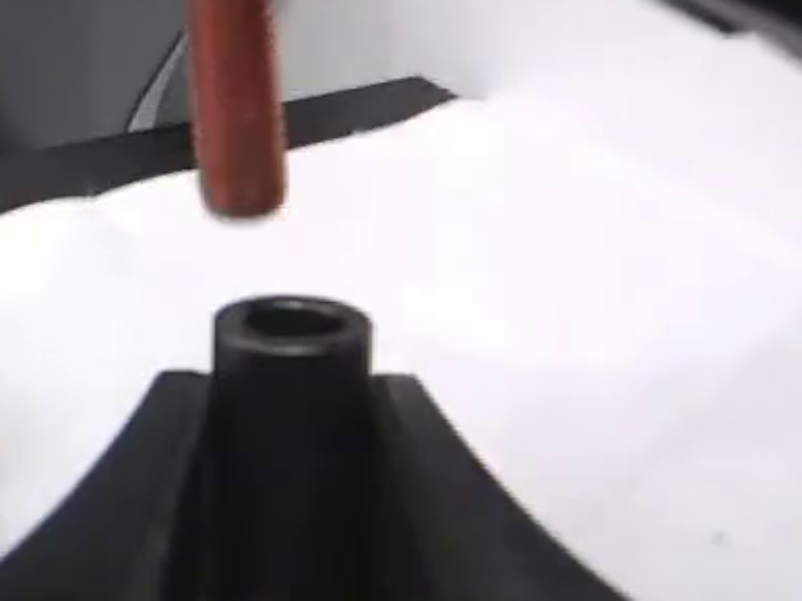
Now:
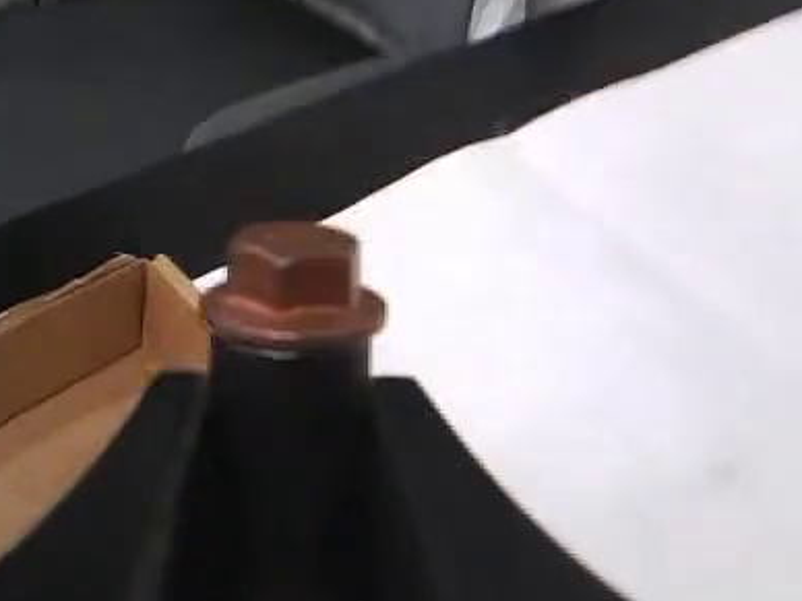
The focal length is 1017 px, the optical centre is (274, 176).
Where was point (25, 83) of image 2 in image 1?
out of view
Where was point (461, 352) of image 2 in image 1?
[22, 325]
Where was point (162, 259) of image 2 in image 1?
out of view
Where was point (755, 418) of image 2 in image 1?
hidden
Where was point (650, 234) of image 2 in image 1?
[190, 261]
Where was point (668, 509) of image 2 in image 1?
hidden
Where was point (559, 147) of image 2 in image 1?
[135, 206]
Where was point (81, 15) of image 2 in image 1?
out of view
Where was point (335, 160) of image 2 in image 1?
out of view
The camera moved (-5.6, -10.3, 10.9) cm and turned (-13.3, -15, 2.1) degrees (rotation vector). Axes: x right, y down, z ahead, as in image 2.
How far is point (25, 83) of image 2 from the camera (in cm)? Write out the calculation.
Same point in image 1: out of view, so can't triangulate
Estimated depth ≈ 95.9 cm
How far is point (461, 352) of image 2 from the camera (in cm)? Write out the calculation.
Same point in image 1: (22, 325)
Lens distortion: small
With the camera's turn undone = (22, 325) rotated by (13.3, 15, -2.1) degrees = (296, 89)
Disparity in y = 89 - 352 = -263 px
Pixels from centre = 89 - 176 = -87 px
Depth = (focal length * move down - pixels from centre * move ahead) / disparity = (1017 * (-10.3) - (-87) * 10.9) / (-263) = (-10475.1 - (-948.3)) / (-263) = -9526.8 / (-263) = 36.2 cm
